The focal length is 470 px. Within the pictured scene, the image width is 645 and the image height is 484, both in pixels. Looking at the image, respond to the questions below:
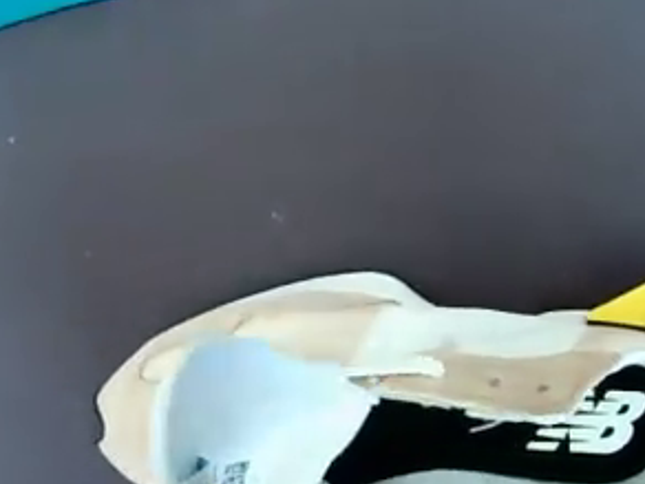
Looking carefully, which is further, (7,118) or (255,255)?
(7,118)

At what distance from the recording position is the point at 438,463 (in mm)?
176

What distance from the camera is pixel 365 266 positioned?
227 millimetres

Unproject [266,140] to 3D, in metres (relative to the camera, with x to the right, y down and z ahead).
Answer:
(-0.027, -0.053, 0.238)

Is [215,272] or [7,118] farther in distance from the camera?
[7,118]

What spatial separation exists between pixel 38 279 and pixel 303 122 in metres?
0.179

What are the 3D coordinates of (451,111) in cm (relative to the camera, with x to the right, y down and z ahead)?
(6.9, -6.8, 23.2)

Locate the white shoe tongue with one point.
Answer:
[255, 414]

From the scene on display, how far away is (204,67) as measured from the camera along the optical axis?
245mm

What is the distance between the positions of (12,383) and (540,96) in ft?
1.170

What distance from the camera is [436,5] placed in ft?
0.782

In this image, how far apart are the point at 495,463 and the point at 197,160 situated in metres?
0.206

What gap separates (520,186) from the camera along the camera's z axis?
22.5cm

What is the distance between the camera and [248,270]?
232 millimetres

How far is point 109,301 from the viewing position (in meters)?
0.236

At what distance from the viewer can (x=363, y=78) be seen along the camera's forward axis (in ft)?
0.778

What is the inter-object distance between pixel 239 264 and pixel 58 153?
0.134 m
